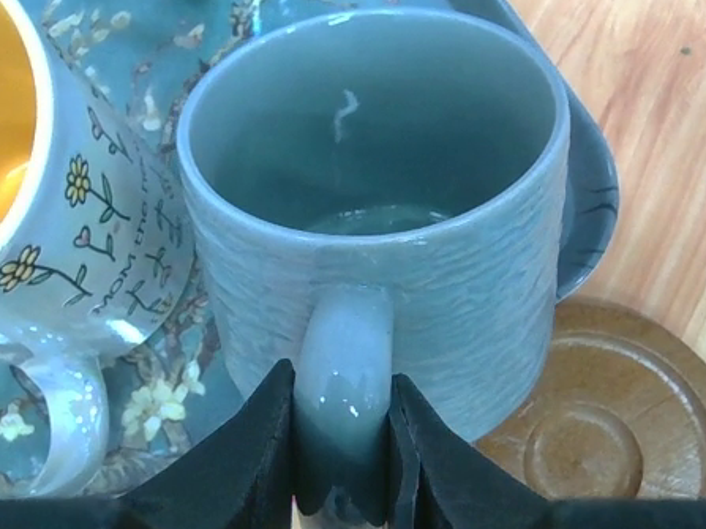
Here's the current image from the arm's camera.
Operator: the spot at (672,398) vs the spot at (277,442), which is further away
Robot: the spot at (672,398)
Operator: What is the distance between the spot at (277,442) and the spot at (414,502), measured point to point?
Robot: 2.8 cm
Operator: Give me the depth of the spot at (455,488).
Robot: 8.1 cm
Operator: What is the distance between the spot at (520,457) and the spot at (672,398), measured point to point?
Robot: 5.6 cm
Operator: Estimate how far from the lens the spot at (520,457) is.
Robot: 23.0 cm
